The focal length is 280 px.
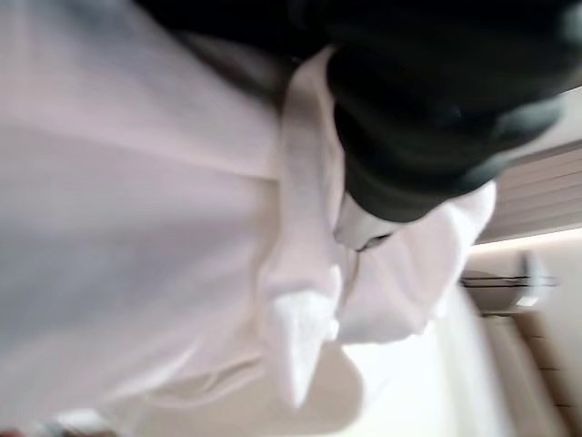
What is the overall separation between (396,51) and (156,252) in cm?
7.8

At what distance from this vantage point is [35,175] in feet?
0.24

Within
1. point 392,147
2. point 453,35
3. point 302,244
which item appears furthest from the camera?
point 302,244

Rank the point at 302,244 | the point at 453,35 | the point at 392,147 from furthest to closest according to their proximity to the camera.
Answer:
the point at 302,244 > the point at 392,147 > the point at 453,35

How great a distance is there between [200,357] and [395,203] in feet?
0.27

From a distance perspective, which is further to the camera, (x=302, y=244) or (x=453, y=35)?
(x=302, y=244)

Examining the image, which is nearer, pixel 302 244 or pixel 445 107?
pixel 445 107

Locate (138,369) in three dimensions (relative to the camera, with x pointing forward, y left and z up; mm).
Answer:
(90, 50, -43)

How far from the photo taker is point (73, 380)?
91mm

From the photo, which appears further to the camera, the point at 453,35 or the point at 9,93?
the point at 9,93

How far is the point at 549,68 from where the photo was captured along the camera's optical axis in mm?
45

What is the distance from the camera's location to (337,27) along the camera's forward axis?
0.05m

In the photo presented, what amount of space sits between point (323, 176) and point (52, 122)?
0.240ft

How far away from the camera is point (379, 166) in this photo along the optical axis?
73 millimetres

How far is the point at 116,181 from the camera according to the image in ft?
0.26

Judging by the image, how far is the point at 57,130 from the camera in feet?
0.24

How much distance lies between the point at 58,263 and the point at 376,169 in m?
0.09

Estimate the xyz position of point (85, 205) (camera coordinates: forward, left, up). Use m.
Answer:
(0.079, 0.059, 0.008)

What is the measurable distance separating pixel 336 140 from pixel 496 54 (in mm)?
41

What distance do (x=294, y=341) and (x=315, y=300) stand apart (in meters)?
0.01

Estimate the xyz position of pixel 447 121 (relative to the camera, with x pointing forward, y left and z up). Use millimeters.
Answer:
(59, -31, 23)

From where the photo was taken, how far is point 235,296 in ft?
0.30

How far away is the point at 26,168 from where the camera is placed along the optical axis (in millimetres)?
73
